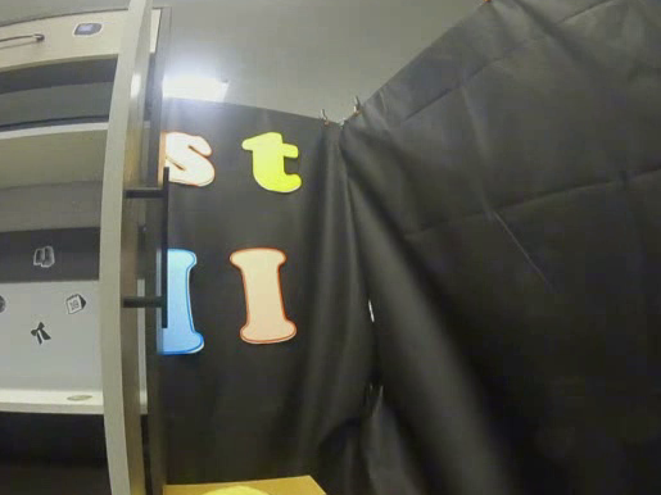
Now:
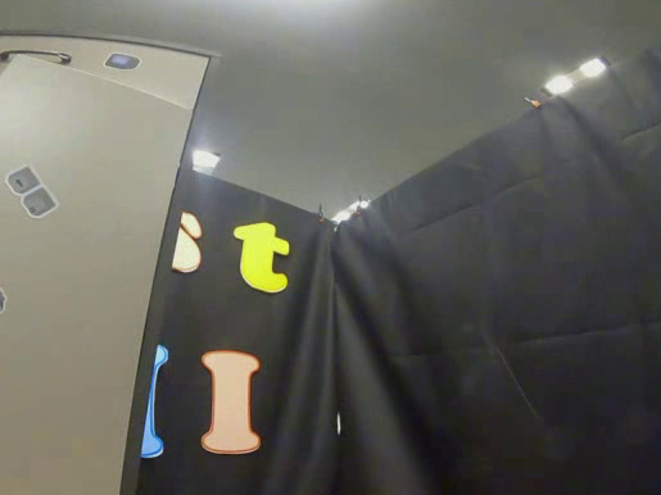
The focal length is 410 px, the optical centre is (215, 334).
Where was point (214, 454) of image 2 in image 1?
[254, 345]
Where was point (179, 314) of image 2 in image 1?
[201, 223]
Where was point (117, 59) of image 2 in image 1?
[83, 28]
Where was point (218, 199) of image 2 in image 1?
[224, 119]
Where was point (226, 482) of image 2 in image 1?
[269, 371]
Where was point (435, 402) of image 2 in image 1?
[448, 273]
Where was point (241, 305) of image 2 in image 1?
[260, 207]
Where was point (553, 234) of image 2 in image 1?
[524, 104]
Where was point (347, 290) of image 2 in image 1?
[358, 180]
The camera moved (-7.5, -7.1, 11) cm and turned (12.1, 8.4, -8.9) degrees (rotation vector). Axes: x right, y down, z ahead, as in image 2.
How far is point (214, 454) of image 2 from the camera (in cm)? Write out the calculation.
In image 1: (254, 345)
Lens distortion: too large to triangulate
Depth by eye ≈ 102.9 cm
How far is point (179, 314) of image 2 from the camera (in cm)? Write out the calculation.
In image 1: (201, 223)
Lens distortion: too large to triangulate
Depth by eye ≈ 109.3 cm
